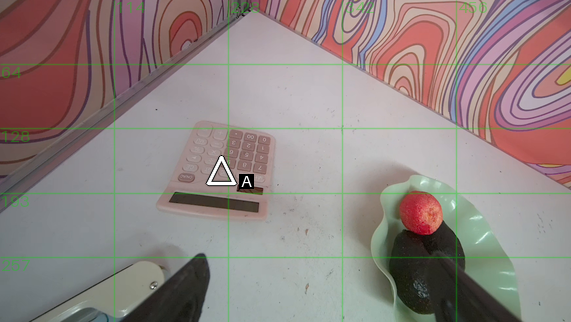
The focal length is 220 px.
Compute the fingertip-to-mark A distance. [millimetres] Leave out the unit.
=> 236
